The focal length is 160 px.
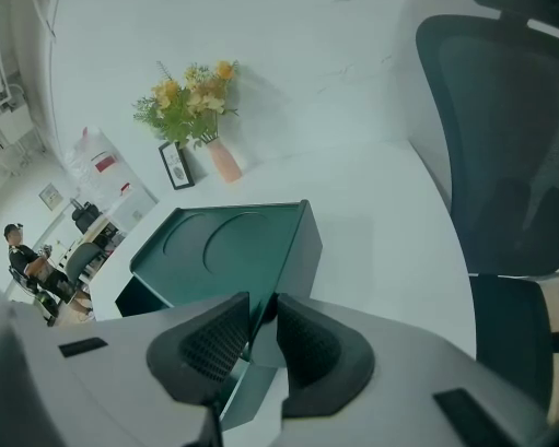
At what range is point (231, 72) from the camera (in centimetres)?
26.1

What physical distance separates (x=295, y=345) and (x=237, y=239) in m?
0.111

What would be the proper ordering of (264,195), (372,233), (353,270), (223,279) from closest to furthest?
(223,279), (353,270), (372,233), (264,195)

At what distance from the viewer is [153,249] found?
21.2 centimetres

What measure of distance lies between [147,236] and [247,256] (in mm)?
506

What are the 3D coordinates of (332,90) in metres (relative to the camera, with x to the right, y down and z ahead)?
(0.118, -0.278, 0.284)

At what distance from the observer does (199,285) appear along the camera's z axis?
0.142 metres

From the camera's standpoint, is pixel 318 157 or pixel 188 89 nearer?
pixel 188 89

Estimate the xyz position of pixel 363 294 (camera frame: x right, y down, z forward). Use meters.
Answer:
(0.088, 0.074, 0.159)

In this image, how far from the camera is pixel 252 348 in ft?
0.315

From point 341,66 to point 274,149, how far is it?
26.5 cm

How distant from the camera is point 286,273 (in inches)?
4.83

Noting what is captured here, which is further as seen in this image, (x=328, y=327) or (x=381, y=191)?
(x=381, y=191)

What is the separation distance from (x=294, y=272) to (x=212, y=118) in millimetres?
361

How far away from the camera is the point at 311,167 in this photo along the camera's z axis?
14.22 inches

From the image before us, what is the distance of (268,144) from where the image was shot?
433 mm

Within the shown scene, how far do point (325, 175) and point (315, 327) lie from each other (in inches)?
11.78

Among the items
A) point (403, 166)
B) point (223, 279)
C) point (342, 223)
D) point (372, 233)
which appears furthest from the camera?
point (403, 166)

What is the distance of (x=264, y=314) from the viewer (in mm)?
107

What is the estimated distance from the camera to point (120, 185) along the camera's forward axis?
0.765 metres

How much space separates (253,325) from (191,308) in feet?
0.152

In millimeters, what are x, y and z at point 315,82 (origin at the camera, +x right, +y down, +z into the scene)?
(84, -295, 280)

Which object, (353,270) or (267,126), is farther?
(267,126)
